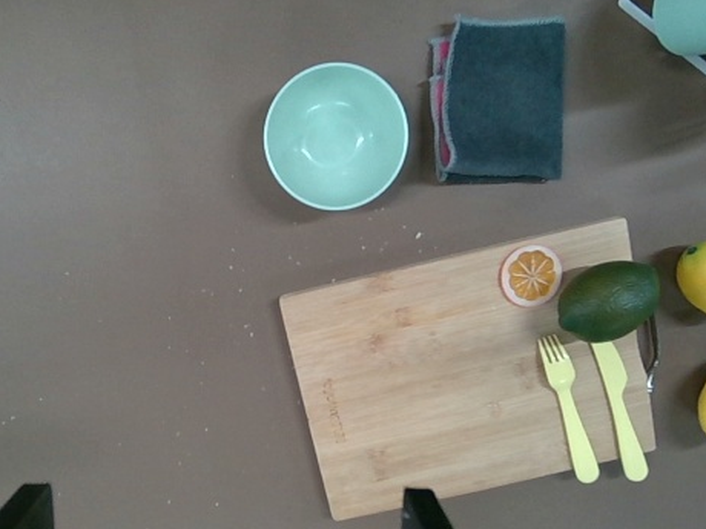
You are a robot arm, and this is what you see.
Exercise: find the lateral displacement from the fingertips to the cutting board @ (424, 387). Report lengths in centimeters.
right 16.0 centimeters
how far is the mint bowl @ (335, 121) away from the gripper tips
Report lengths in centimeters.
around 42.0 centimeters
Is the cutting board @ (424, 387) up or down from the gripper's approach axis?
down
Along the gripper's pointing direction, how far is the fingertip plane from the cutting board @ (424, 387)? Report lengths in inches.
around 15.6 inches
